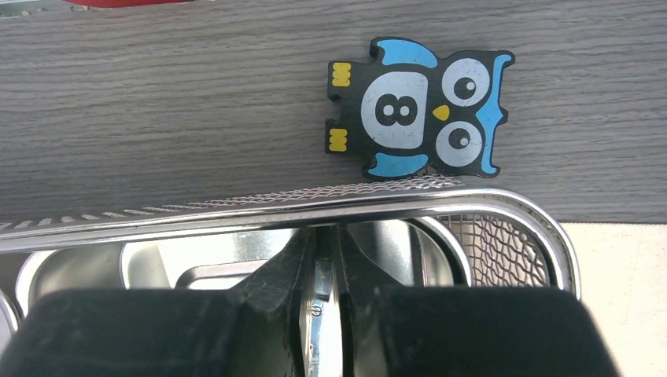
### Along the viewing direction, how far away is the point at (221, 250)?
around 16.2 cm

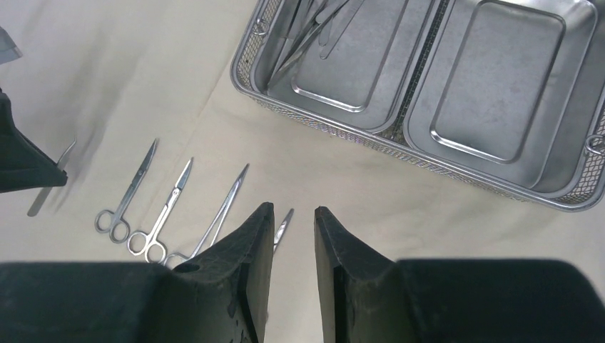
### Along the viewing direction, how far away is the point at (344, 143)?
around 35.1 cm

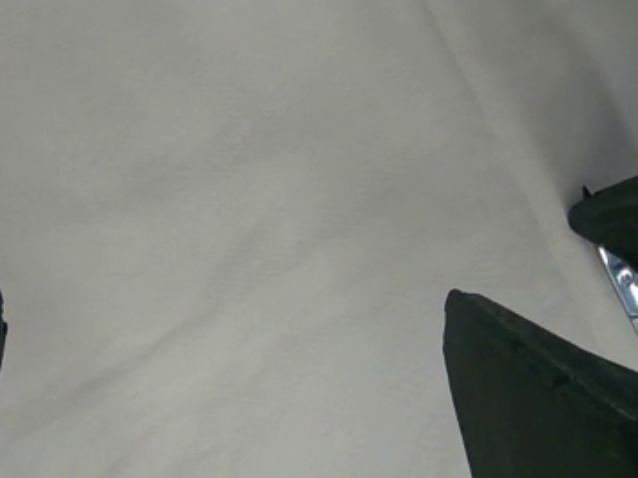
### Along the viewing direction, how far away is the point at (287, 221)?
around 32.6 cm

